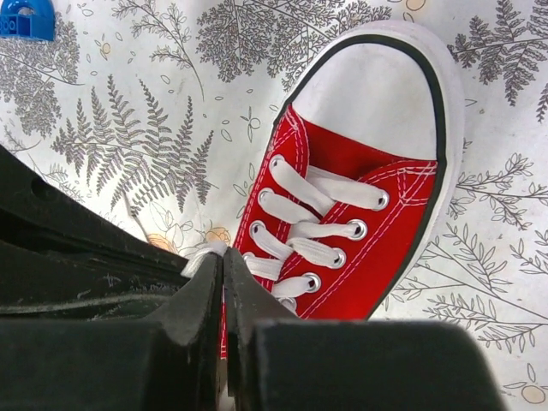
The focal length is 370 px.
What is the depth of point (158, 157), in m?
0.262
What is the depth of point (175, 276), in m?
0.145
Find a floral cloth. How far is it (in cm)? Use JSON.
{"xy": [130, 106], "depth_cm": 26.7}
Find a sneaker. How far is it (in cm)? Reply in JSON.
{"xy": [357, 179], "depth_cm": 16.2}
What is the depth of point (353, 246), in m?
0.165
